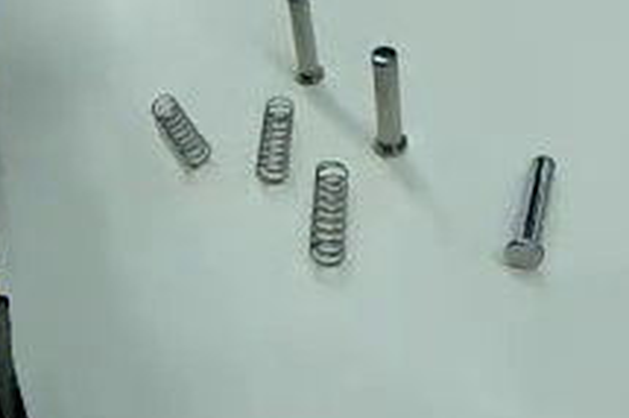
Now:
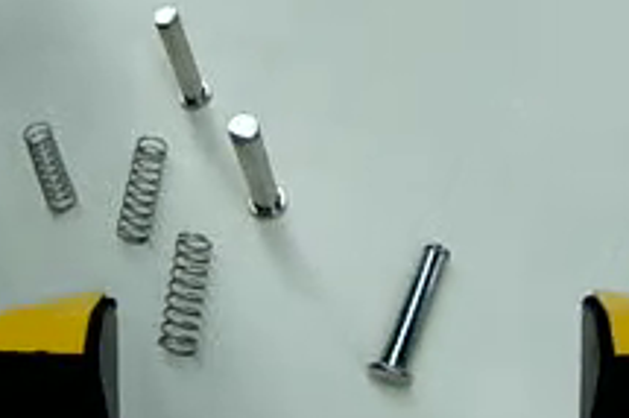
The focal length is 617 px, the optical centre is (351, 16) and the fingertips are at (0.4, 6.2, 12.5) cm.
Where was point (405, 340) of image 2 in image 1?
[530, 225]
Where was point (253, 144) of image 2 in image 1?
[387, 73]
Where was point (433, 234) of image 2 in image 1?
[539, 151]
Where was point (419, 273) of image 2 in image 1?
[534, 178]
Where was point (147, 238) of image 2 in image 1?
[283, 179]
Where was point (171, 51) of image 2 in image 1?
[295, 22]
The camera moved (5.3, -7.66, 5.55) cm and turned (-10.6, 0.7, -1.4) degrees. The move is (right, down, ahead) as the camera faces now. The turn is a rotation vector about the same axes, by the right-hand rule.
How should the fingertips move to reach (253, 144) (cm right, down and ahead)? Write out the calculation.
Match in image 1: (387, 73)
Lens distortion: small
Corrected for the turn = (387, 73) rotated by (10.6, -0.7, 1.4) degrees = (379, -41)
Parallax in y = -41 - 144 = -185 px
Pixels from centre = -41 - 16 = -57 px
Depth = (focal length · move down - pixels from centre · move ahead) / parallax = (617 · (-7.66) - (-57) · 5.55) / (-185) = (-4726.22 - (-316.35)) / (-185) = -4409.87 / (-185) = 23.8 cm
Right of the camera ≈ -3.9 cm
Down from the camera ≈ 5.1 cm
Offset = (right, down, depth) - fingertips = (-3.9, 5.1, 23.8) - (0.4, 6.2, 12.5) = (-4.3, -1.1, 11.3) cm
Between the fingers? no
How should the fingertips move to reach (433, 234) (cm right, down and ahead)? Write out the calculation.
Match in image 1: (539, 151)
Lens distortion: small
Corrected for the turn = (539, 151) rotated by (10.6, -0.7, 1.4) degrees = (525, 39)
Parallax in y = 39 - 234 = -195 px
Pixels from centre = 39 - 16 = 23 px
Depth = (focal length · move down - pixels from centre · move ahead) / parallax = (617 · (-7.66) - 23 · 5.55) / (-195) = (-4726.22 - 127.65) / (-195) = -4853.87 / (-195) = 24.9 cm
Right of the camera ≈ 3.5 cm
Down from the camera ≈ 9.3 cm
Offset = (right, down, depth) - fingertips = (3.5, 9.3, 24.9) - (0.4, 6.2, 12.5) = (3.1, 3.1, 12.4) cm
Between the fingers? no
